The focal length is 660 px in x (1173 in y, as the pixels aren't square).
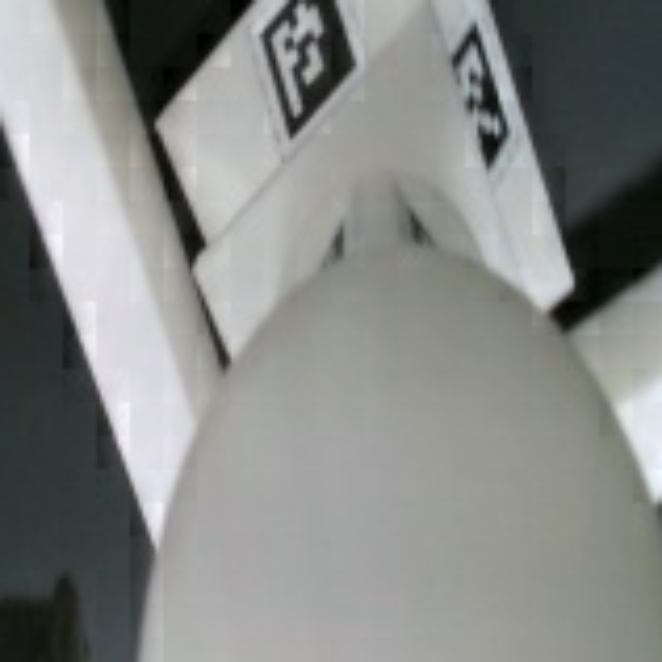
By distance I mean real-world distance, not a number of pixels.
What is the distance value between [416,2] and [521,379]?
110 mm

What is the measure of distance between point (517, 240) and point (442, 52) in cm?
6.5

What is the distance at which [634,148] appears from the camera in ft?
0.62

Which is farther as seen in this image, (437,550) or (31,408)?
(31,408)

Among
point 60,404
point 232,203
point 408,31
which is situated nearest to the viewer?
point 408,31

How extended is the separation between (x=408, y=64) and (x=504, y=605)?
0.239 ft

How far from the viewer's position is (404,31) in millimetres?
125

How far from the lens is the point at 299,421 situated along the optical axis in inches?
2.94

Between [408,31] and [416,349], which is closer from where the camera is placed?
[416,349]

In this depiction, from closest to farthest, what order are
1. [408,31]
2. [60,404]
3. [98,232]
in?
[408,31] → [98,232] → [60,404]

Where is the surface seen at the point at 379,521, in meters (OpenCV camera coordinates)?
(0.005, 0.011, 0.071)

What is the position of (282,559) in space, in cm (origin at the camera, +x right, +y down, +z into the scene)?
(-0.5, 1.4, 7.1)

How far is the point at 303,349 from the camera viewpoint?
7.8 centimetres

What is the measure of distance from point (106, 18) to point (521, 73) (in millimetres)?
114

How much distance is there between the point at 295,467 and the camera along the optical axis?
73 millimetres

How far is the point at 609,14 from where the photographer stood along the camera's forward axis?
18.2 cm

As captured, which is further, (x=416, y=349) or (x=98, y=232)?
(x=98, y=232)

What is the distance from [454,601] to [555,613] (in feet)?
0.03

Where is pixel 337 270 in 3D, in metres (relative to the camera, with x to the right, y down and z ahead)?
(0.001, -0.004, 0.083)

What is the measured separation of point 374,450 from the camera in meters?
0.07

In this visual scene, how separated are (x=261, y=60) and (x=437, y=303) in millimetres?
112

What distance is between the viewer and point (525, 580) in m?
0.07

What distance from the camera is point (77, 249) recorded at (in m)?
0.17
